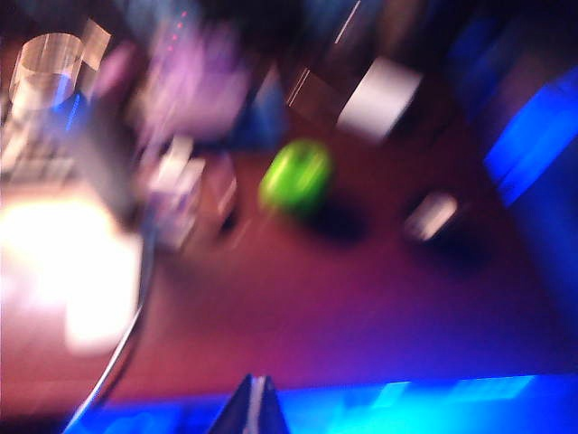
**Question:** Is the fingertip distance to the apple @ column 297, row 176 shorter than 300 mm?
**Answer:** no

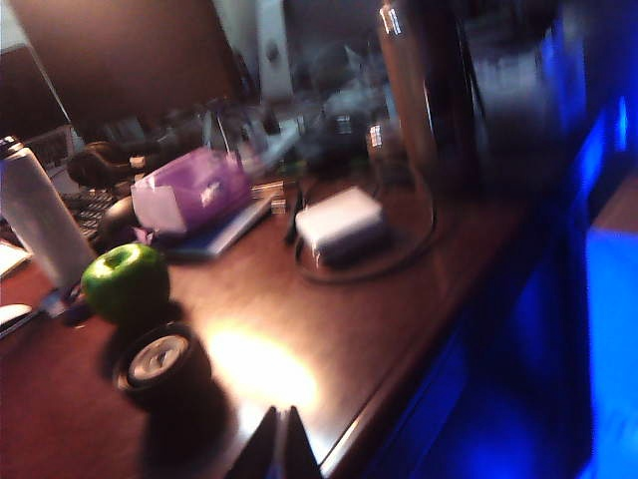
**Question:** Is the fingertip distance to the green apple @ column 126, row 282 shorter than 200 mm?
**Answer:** no

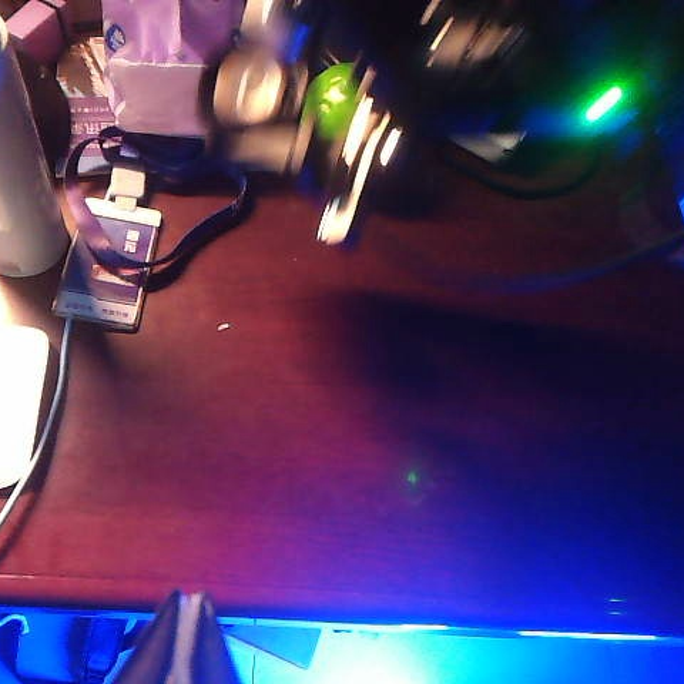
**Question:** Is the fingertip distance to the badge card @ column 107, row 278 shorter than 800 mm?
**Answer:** yes

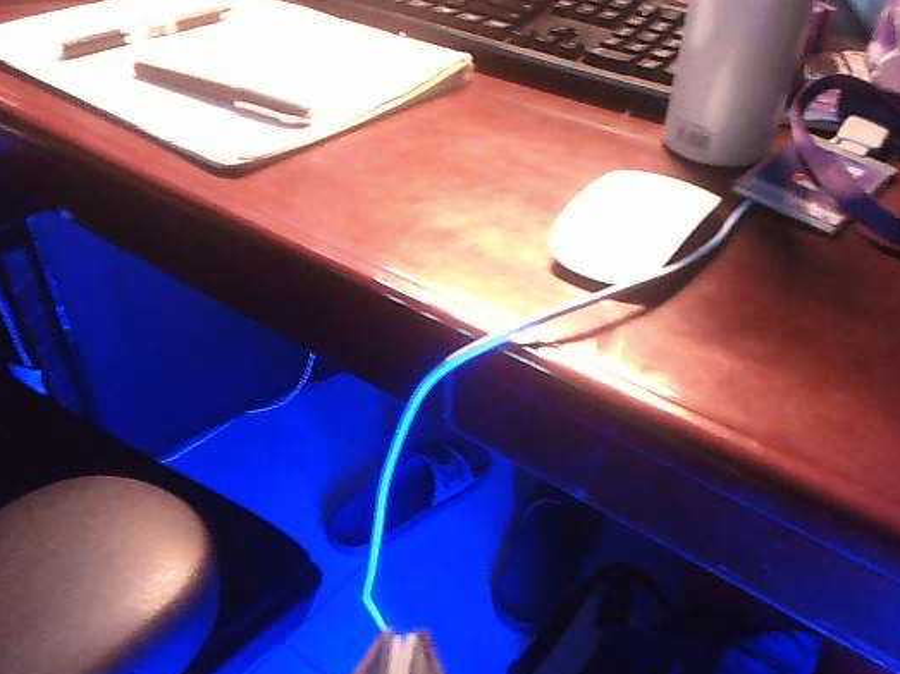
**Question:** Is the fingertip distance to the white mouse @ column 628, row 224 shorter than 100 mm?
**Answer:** no

